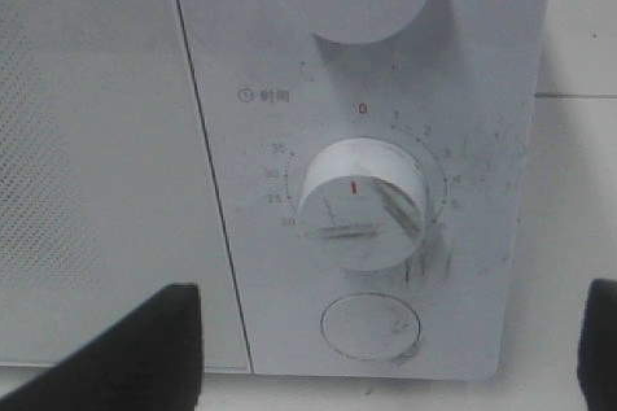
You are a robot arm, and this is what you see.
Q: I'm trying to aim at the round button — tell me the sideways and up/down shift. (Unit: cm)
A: Left by 1 cm, down by 7 cm.
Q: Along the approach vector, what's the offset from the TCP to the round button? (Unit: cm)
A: 9 cm.
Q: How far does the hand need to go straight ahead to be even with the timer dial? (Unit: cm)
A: 6 cm.
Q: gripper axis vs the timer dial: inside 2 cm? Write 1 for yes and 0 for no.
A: 1
